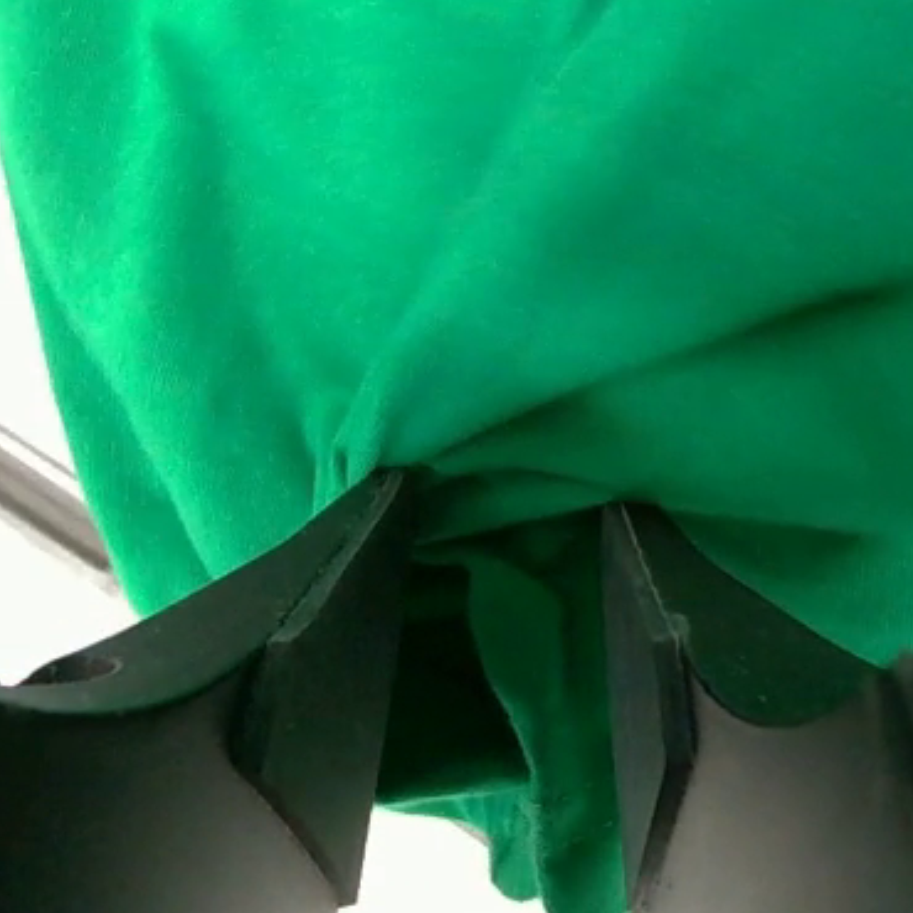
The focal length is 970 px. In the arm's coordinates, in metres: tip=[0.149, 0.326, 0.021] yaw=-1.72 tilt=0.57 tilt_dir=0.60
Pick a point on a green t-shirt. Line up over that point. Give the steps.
Green t-shirt: at (820, 171)
Going straight down, the gripper lands at: (502, 504)
Error right in the picture ≈ 0.041 m
Error up in the picture ≈ 0.056 m
Picture right, in the arm's axes = (cos(yaw), sin(yaw)) = (cos(-1.72), sin(-1.72)) = (-0.149, -0.989)
Picture up, in the arm's axes = (-sin(yaw), cos(yaw)) = (0.989, -0.149)
Move = error right * picture right + error up * picture up = 0.041 * (-0.149, -0.989) + 0.056 * (0.989, -0.149) = (0.049, -0.049) m
Target = tip + move = (0.149, 0.326) + (0.049, -0.049) = (0.198, 0.277) m
Length of the move = sqrt(0.049^2 + (-0.049)^2) = 0.069 m
Lined up to begin with (within 0.02 m)? 0.069 >= 0.02, so no
